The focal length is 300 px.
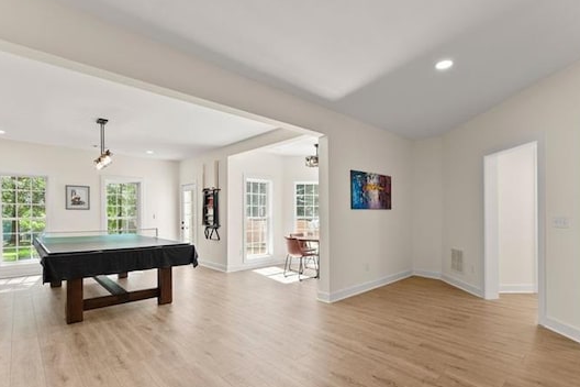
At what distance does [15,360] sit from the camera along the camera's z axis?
2455 mm

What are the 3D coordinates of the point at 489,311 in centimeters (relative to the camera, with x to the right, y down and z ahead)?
(244, 145, 358)

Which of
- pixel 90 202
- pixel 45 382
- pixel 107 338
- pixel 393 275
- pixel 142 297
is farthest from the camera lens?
pixel 90 202

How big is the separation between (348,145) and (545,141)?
7.43 feet

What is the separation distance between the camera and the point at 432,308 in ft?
12.2

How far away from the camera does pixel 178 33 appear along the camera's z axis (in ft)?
7.96

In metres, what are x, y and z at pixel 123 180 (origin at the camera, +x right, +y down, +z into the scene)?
(-3.95, -0.29, 7.17)

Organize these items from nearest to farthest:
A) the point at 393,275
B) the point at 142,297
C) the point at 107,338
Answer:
1. the point at 107,338
2. the point at 142,297
3. the point at 393,275

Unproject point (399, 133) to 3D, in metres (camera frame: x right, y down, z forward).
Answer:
(1.94, -1.05, 5.35)

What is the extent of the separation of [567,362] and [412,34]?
2.94 metres

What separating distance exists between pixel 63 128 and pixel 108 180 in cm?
224

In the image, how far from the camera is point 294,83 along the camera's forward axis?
3.34 meters

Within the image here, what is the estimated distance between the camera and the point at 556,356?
244 centimetres

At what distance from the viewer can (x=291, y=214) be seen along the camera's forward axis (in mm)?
7494

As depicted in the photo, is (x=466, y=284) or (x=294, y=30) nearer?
(x=294, y=30)

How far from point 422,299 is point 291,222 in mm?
3917

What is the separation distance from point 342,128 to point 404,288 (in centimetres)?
269

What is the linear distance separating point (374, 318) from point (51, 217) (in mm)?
6559

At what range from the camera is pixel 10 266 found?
18.6 feet

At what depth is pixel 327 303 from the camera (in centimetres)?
396

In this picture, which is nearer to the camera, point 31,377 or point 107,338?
point 31,377

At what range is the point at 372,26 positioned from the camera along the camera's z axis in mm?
2374

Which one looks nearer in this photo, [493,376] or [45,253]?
[493,376]
